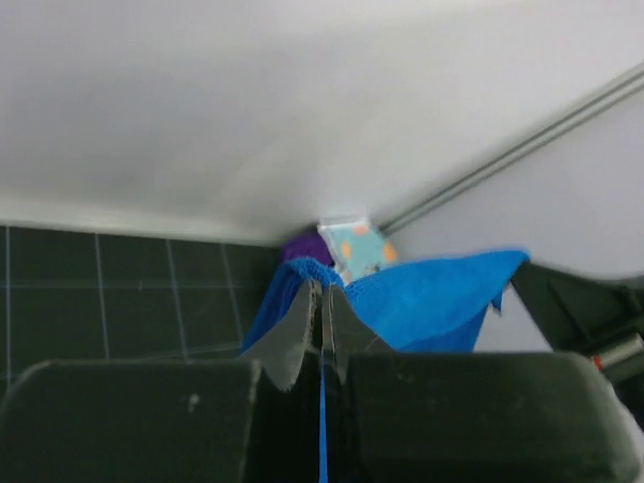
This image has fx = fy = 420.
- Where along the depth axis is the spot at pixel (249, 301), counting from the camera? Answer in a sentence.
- I'd say 75.0 cm.
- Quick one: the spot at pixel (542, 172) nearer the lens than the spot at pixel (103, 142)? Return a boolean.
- false
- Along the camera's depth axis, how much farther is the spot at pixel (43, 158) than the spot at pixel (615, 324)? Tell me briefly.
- Something like 19.9 cm.
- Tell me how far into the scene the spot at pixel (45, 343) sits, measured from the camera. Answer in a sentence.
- The spot at pixel (45, 343) sits about 50.5 cm away.
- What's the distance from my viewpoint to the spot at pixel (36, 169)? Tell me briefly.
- About 49.6 cm.
